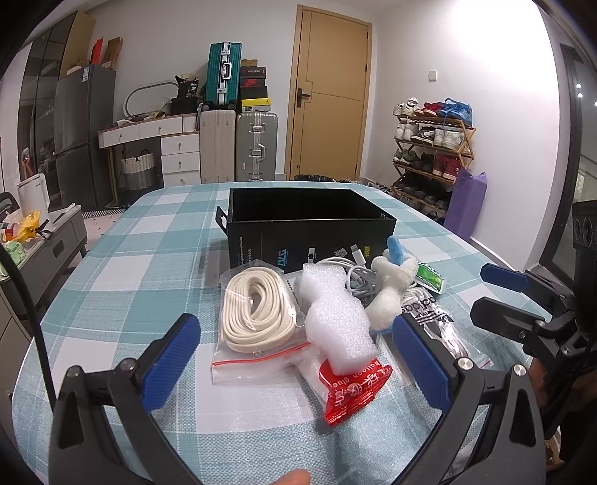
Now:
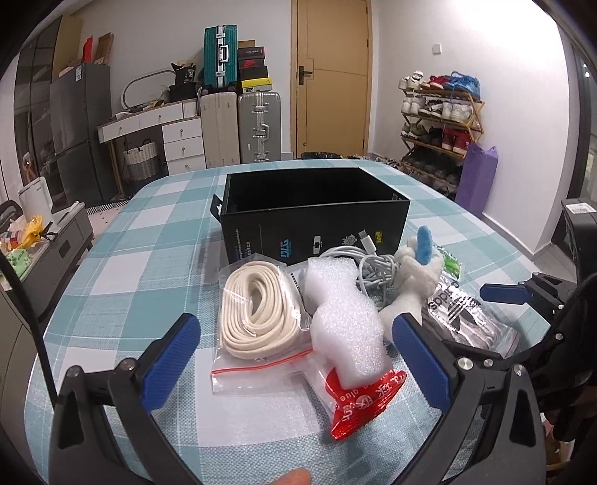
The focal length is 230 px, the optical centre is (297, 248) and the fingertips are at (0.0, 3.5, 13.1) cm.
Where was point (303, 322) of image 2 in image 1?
[299, 320]
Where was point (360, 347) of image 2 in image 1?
[349, 336]
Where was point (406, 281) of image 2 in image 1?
[384, 281]
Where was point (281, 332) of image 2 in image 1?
[278, 329]
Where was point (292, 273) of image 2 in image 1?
[288, 280]
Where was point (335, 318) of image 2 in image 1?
[327, 312]
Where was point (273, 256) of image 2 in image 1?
[272, 263]
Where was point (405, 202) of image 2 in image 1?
[392, 220]
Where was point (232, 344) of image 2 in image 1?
[232, 338]
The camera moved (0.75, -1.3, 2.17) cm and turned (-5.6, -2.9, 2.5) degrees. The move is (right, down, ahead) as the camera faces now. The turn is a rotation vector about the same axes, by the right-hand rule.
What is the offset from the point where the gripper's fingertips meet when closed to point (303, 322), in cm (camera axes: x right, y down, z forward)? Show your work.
Same point in image 1: (299, 320)
Lens distortion: small
With the camera's turn undone = (299, 320) rotated by (5.6, 2.9, -2.5) degrees = (313, 296)
Disparity in y = 296 - 322 = -26 px
Pixels from centre = 296 - 248 = 48 px
Depth = (focal length * move down - pixels from centre * move ahead) / disparity = (230 * (-1.3) - 48 * 2.17) / (-26) = (-299 - 104.16) / (-26) = -403.16 / (-26) = 15.5 cm
Right of the camera: about 0.5 cm
Down from the camera: about 5.2 cm
From the fingertips = (right, down, depth) - fingertips = (0.5, 5.2, 15.5) - (0.0, 3.5, 13.1) = (0.5, 1.7, 2.4) cm
Between the fingers? no
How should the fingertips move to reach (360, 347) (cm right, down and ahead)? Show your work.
Same point in image 1: (349, 336)
Lens distortion: small
With the camera's turn undone = (349, 336) rotated by (5.6, 2.9, -2.5) degrees = (363, 310)
Disparity in y = 310 - 347 = -37 px
Pixels from centre = 310 - 248 = 62 px
Depth = (focal length * move down - pixels from centre * move ahead) / disparity = (230 * (-1.3) - 62 * 2.17) / (-37) = (-299 - 134.54) / (-37) = -433.54 / (-37) = 11.7 cm
Right of the camera: about 3.5 cm
Down from the camera: about 5.6 cm
From the fingertips = (right, down, depth) - fingertips = (3.5, 5.6, 11.7) - (0.0, 3.5, 13.1) = (3.5, 2.1, -1.4) cm
Between the fingers? maybe
